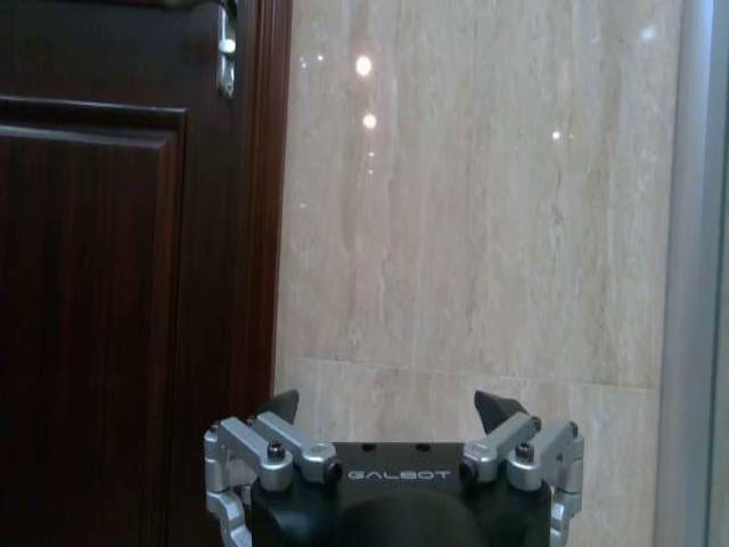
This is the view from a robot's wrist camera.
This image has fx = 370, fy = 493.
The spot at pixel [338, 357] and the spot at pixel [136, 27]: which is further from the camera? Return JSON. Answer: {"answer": "spot at pixel [136, 27]"}
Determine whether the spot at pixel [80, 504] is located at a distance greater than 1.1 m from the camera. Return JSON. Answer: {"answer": false}
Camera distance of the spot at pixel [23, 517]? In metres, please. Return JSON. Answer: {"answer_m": 0.550}
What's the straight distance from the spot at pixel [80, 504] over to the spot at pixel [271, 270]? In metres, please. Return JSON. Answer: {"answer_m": 0.420}
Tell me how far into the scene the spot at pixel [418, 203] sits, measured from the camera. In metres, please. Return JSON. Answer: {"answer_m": 0.454}
